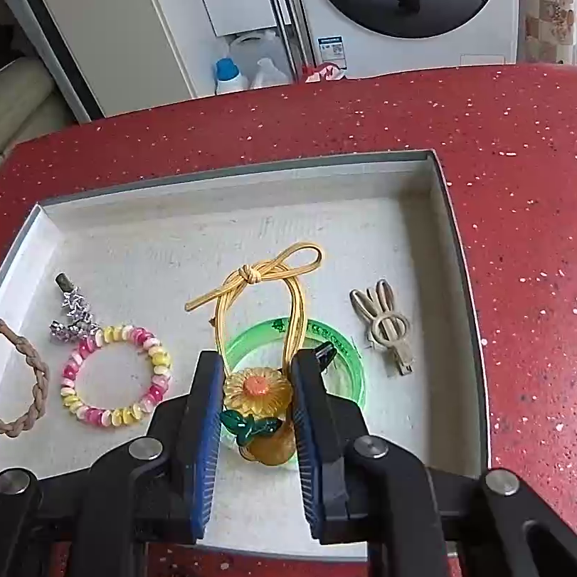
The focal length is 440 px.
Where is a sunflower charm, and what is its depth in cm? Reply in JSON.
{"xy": [259, 390], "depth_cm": 11.7}
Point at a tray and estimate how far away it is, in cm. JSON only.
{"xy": [149, 246], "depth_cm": 29.4}
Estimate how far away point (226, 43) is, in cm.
117.9
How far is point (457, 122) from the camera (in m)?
0.30
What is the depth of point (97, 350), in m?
0.25
